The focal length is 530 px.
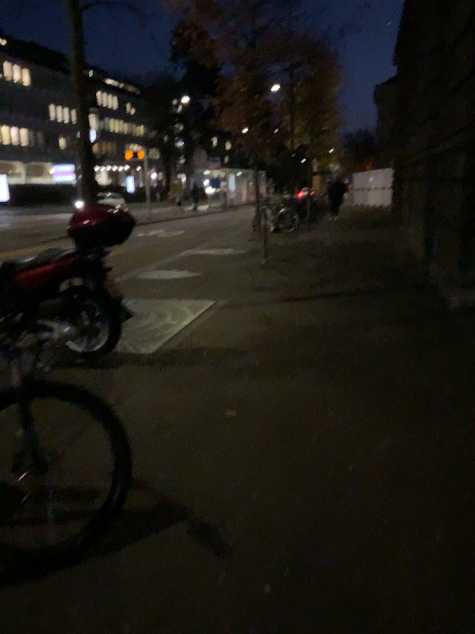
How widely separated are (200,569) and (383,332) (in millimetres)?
3291

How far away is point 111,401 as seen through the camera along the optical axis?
11.4 feet

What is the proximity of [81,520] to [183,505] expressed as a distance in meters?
0.43

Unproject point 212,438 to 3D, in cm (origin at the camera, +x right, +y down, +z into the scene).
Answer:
(-13, 69, 287)

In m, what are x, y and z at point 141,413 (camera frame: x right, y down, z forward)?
(-0.58, 0.63, 3.23)

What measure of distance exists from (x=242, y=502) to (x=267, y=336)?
100 inches

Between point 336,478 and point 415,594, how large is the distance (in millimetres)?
713

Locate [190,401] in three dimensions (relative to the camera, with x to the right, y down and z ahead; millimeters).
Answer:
(-293, 581, 3385)

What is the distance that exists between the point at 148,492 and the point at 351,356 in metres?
2.22

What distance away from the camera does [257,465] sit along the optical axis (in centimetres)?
257

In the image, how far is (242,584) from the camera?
1810 millimetres

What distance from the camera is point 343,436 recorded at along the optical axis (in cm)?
283

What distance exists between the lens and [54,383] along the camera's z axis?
89.0 inches

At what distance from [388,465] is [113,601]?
138 cm

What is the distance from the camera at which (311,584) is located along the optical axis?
1812 millimetres

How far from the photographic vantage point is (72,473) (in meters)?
2.54

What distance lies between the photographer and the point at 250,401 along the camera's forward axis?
3350 millimetres

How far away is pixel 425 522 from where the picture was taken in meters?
2.10
